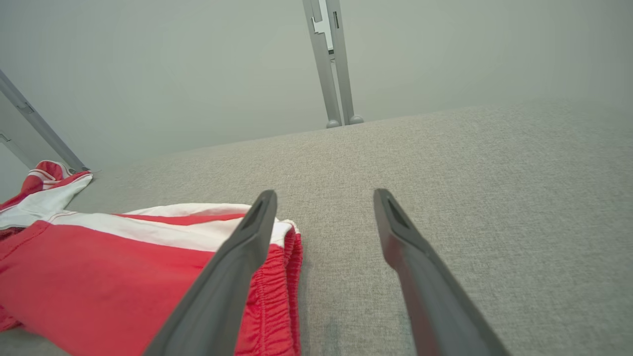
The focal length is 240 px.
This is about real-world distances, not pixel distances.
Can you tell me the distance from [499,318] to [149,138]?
0.97 m

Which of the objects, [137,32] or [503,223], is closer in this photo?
[503,223]

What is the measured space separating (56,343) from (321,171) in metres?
0.27

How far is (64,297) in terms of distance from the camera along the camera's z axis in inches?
7.43

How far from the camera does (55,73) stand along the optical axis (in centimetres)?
68.5

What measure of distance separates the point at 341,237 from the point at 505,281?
11.6 centimetres

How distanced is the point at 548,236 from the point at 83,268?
0.37 meters

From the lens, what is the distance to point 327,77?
64.3 cm

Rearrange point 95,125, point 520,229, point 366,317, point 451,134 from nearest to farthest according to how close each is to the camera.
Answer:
point 366,317, point 520,229, point 451,134, point 95,125

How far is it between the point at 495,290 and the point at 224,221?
0.700 feet

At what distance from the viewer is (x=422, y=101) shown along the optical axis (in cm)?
65.5

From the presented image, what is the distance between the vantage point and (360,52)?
0.60 m

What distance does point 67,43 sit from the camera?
630 millimetres

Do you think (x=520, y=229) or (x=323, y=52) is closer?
(x=520, y=229)

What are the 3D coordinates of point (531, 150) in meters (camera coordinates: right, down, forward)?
(0.226, -0.029, 0.249)

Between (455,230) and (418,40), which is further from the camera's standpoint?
(418,40)

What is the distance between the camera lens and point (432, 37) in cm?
56.1

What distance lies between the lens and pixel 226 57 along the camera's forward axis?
2.064ft

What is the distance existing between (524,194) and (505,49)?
541mm

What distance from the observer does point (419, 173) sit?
0.25 meters

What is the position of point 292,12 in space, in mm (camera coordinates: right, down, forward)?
(-56, -385, 557)

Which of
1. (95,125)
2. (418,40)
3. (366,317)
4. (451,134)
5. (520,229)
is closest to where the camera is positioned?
(366,317)

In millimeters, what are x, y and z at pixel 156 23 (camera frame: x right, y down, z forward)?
(-400, -386, 589)
